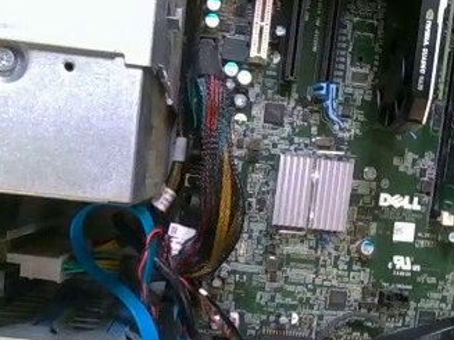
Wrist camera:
Operator: Width across the finned silver heatsink at (314,186), please. Answer in inches. Tell me briefly.
Robot: 1.7 inches wide.
Operator: Please give distance of the finned silver heatsink at (314,186) from the green circuit board at (286,281). Answer in inches. Tell me briefly.
Robot: Around 2.3 inches.
Operator: Range to the green circuit board at (286,281), in inches? Tell me briefly.
Robot: Roughly 13.0 inches from the viewpoint.
Operator: Camera distance of the finned silver heatsink at (314,186), in inches? Tell me briefly.
Robot: 12.4 inches from the camera.
